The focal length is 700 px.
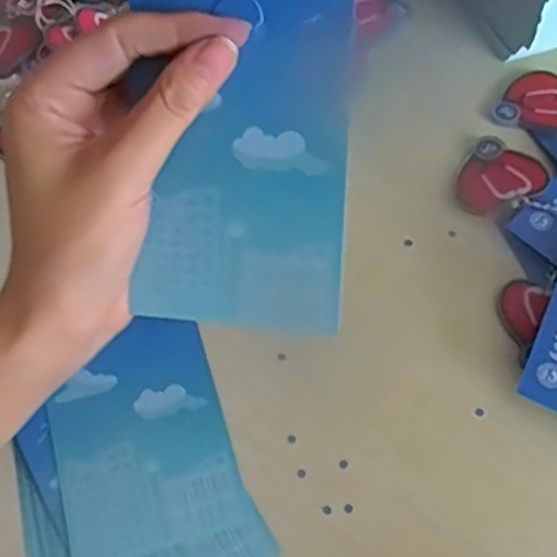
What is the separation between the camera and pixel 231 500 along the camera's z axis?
0.32 meters

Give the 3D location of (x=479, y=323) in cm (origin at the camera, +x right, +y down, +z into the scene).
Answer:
(10.6, 2.4, 37.7)

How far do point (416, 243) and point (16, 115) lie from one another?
0.778 feet

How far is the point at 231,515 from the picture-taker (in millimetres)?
319

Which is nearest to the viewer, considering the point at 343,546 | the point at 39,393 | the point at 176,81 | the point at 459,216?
the point at 176,81

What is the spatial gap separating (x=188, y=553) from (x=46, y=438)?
0.08m

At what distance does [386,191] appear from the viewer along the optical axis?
1.326ft

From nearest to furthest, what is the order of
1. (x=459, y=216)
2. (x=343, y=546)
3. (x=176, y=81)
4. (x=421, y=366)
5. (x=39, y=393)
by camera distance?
(x=176, y=81)
(x=39, y=393)
(x=343, y=546)
(x=421, y=366)
(x=459, y=216)

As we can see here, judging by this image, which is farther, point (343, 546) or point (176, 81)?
point (343, 546)

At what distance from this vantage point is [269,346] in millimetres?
360

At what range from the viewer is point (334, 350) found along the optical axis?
1.196ft

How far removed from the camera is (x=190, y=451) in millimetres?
330

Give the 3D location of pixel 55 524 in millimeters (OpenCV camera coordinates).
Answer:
(-98, 108, 311)

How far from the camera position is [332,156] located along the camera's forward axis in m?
0.24

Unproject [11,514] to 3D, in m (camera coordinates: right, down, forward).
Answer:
(-0.119, 0.105, 0.313)

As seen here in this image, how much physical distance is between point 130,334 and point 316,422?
101 mm

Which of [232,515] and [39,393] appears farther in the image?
[232,515]

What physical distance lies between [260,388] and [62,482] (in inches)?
3.98

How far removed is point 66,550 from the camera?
1.008 ft

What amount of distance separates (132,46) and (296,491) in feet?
0.68

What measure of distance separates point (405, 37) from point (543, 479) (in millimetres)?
279

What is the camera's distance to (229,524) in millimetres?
317

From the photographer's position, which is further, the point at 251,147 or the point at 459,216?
the point at 459,216
